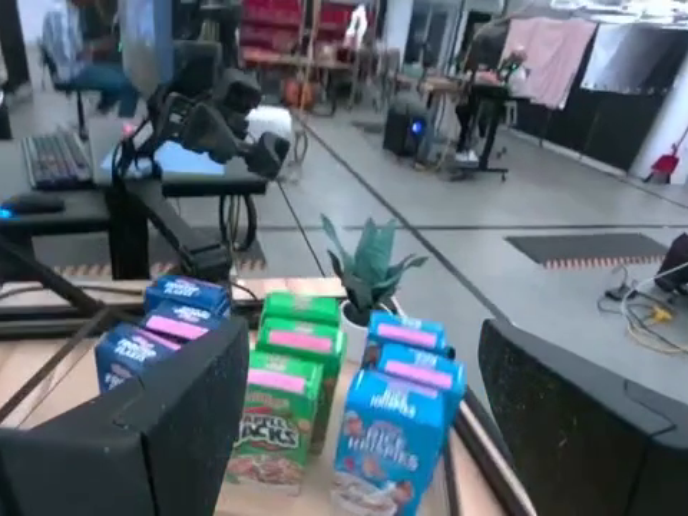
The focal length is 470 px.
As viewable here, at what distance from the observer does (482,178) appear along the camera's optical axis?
543.1 centimetres

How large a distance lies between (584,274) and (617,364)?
46.11 inches

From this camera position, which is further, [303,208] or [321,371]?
[303,208]

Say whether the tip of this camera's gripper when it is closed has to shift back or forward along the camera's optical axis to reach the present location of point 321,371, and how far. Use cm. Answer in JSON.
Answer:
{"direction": "forward", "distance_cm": 28.2}

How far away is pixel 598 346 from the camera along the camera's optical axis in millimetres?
2757

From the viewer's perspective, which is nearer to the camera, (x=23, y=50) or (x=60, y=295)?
(x=60, y=295)

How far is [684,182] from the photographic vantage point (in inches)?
245.75

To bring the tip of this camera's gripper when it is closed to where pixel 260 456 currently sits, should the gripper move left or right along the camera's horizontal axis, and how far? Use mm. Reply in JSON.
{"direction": "left", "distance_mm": 78}

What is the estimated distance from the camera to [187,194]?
112.6cm

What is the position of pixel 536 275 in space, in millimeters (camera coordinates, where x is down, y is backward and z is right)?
(133, -3490, 1418)

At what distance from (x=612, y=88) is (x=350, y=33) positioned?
3387 mm

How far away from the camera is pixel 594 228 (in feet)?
14.72

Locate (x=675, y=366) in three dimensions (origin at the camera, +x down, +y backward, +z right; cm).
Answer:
(61.6, -270.8, 188.4)

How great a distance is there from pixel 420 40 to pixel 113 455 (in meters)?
6.79

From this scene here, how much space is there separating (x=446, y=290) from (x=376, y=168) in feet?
7.99

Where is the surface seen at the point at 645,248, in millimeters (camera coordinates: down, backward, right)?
(-81, -4199, 2656)

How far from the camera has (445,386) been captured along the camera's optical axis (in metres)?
0.39

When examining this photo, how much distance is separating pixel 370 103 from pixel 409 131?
4.981 ft

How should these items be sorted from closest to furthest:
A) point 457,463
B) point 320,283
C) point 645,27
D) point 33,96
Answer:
point 457,463, point 320,283, point 33,96, point 645,27

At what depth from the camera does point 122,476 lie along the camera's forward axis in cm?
5.0

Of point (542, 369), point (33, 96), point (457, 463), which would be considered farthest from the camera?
point (33, 96)

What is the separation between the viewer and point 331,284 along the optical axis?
3.432 ft

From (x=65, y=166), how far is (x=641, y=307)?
3.53 m

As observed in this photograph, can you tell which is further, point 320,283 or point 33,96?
point 33,96

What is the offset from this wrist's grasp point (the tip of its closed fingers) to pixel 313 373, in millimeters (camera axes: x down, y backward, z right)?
(76, -272, -31)

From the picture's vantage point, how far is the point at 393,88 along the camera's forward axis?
648.2cm

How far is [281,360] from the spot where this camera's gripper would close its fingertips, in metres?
0.29
